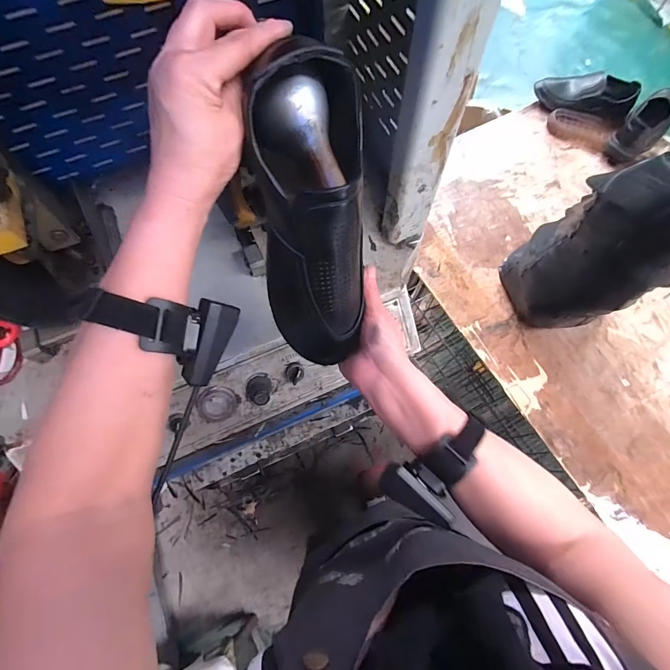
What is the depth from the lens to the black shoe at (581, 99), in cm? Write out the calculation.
Edge pixels: (535, 83), (634, 105)
Physical size across the line of sight ≈ 26.9 cm
Apparent size = √((634 − 535)² + (105 − 83)²) = 101 px
Focal length ≈ 370 px
Distance = focal length × physical size / apparent size = 370 × 26.9 / 101 = 98.5 cm
